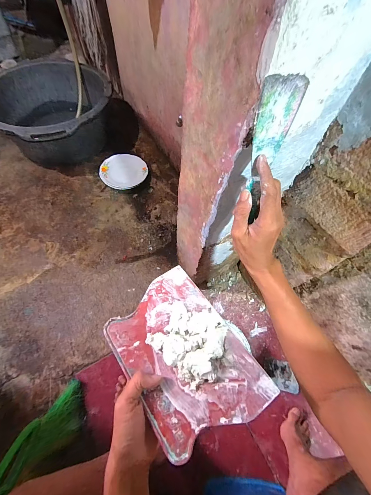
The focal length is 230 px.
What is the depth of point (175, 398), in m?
0.279
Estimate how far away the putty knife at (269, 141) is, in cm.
26.7
